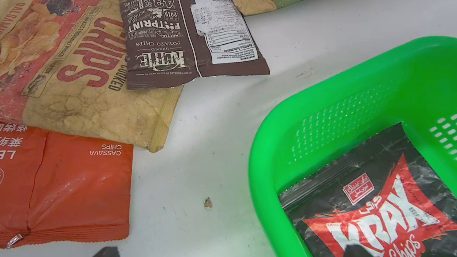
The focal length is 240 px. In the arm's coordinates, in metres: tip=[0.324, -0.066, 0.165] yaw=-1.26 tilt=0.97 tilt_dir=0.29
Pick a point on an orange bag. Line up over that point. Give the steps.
Orange bag: pixel (6, 183)
Spot straight below the gripper: (215, 251)
Offset right in the image: about -0.193 m
Offset up in the image: about 0.053 m
Image right, in the arm's axes = (cos(yaw), sin(yaw)) = (cos(-1.26), sin(-1.26)) = (0.306, -0.952)
Image up, in the arm's axes = (-sin(yaw), cos(yaw)) = (0.952, 0.306)
Move = offset right * image right + offset up * image up = -0.193 * (0.306, -0.952) + 0.053 * (0.952, 0.306) = (-0.009, 0.200) m
New position = tip + move = (0.324, -0.066) + (-0.009, 0.200) = (0.315, 0.134) m
Length of the move = sqrt((-0.009)^2 + 0.200^2) = 0.200 m
Lined up before the move (within 0.02 m)? 0.200 >= 0.02, so no
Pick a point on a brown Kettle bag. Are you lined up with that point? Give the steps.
Brown Kettle bag: pixel (191, 29)
Spot straight below the gripper: (215, 251)
Offset right in the image: about -0.030 m
Offset up in the image: about 0.227 m
Image right, in the arm's axes = (cos(yaw), sin(yaw)) = (cos(-1.26), sin(-1.26)) = (0.306, -0.952)
Image up, in the arm's axes = (-sin(yaw), cos(yaw)) = (0.952, 0.306)
Move = offset right * image right + offset up * image up = -0.030 * (0.306, -0.952) + 0.227 * (0.952, 0.306) = (0.207, 0.098) m
New position = tip + move = (0.324, -0.066) + (0.207, 0.098) = (0.531, 0.032) m
Length of the move = sqrt(0.207^2 + 0.098^2) = 0.229 m
Lined up (within 0.02 m)? 0.229 >= 0.02, so no
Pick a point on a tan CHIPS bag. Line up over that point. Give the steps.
Tan CHIPS bag: pixel (44, 61)
Spot straight below the gripper: (215, 251)
Offset right in the image: about -0.190 m
Offset up in the image: about 0.173 m
Image right, in the arm's axes = (cos(yaw), sin(yaw)) = (cos(-1.26), sin(-1.26)) = (0.306, -0.952)
Image up, in the arm's axes = (-sin(yaw), cos(yaw)) = (0.952, 0.306)
Move = offset right * image right + offset up * image up = -0.190 * (0.306, -0.952) + 0.173 * (0.952, 0.306) = (0.107, 0.234) m
New position = tip + move = (0.324, -0.066) + (0.107, 0.234) = (0.431, 0.168) m
Length of the move = sqrt(0.107^2 + 0.234^2) = 0.257 m
Lined up before the move (within 0.02 m)? 0.257 >= 0.02, so no
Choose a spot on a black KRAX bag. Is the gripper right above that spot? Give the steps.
Black KRAX bag: pixel (393, 220)
Spot straight below the gripper: (215, 251)
Offset right in the image: about 0.175 m
Offset up in the image: about 0.025 m
Image right, in the arm's axes = (cos(yaw), sin(yaw)) = (cos(-1.26), sin(-1.26)) = (0.306, -0.952)
Image up, in the arm's axes = (-sin(yaw), cos(yaw)) = (0.952, 0.306)
Move = offset right * image right + offset up * image up = 0.175 * (0.306, -0.952) + 0.025 * (0.952, 0.306) = (0.077, -0.159) m
New position = tip + move = (0.324, -0.066) + (0.077, -0.159) = (0.401, -0.225) m
Length of the move = sqrt(0.077^2 + (-0.159)^2) = 0.177 m
Lined up (within 0.02 m)? 0.177 >= 0.02, so no
